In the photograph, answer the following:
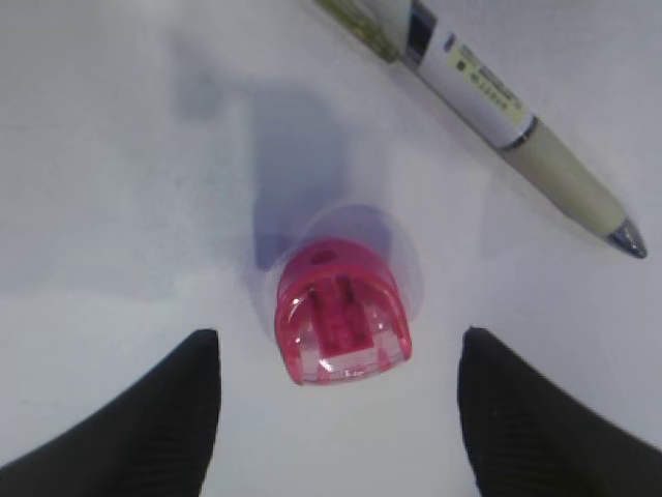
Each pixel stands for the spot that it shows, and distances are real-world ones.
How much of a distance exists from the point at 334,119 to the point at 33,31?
0.240ft

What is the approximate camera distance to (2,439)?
0.17 meters

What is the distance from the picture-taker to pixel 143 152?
13.2 cm

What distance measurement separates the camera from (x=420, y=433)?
6.99 inches

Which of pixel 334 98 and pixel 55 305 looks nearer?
pixel 334 98

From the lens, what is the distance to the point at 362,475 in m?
0.18

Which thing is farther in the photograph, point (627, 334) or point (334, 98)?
point (627, 334)

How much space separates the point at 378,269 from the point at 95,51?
3.45 inches

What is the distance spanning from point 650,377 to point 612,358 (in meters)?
0.02

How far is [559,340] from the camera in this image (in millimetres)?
163

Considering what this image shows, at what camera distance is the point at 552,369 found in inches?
6.62

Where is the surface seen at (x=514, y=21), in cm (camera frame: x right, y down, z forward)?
(4.4, -5.0, 12.3)

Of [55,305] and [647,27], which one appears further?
[55,305]

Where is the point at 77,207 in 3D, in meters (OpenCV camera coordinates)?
(-0.068, -0.006, 0.138)

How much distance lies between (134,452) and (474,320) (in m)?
0.11

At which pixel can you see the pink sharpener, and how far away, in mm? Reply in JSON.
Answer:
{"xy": [342, 312], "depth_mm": 137}

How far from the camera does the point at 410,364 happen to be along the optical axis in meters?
0.17

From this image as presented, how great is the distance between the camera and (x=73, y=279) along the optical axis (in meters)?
0.15
